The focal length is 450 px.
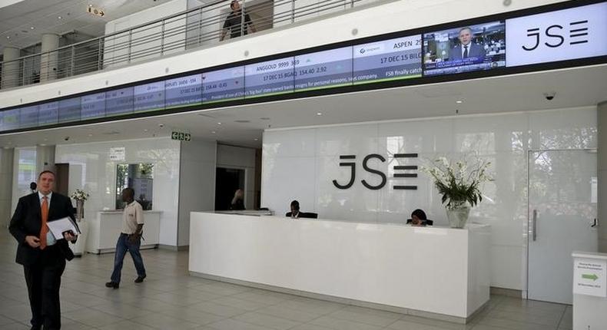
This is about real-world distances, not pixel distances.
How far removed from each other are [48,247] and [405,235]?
429cm

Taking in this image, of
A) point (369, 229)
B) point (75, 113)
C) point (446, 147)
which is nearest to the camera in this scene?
point (369, 229)

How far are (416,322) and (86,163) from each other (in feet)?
43.5

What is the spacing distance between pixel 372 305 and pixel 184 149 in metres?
8.16

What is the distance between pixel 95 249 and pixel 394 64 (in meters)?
8.83

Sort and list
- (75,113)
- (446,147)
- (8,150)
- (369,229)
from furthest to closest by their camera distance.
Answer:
(8,150)
(75,113)
(446,147)
(369,229)

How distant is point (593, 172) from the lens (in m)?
7.06

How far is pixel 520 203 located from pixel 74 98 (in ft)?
32.3

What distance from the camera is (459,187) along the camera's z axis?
5.95 meters

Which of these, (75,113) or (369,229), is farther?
(75,113)

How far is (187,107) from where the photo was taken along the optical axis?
844 cm

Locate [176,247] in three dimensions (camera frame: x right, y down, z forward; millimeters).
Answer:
(-3493, 2269, 12305)

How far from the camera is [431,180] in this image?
8352 millimetres

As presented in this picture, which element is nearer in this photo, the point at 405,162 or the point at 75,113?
the point at 405,162

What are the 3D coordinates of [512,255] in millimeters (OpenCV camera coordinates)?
(3526, 1520, 7543)

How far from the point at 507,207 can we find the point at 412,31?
3.74m

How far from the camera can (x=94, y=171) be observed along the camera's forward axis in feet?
49.3

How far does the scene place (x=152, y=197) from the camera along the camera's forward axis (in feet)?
43.1

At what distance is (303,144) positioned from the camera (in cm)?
1021

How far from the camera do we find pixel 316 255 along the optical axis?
6840mm

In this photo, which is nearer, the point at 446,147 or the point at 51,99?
the point at 446,147

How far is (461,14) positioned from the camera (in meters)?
5.36

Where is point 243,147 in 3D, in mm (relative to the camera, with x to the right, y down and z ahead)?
(-2011, -584, 15125)
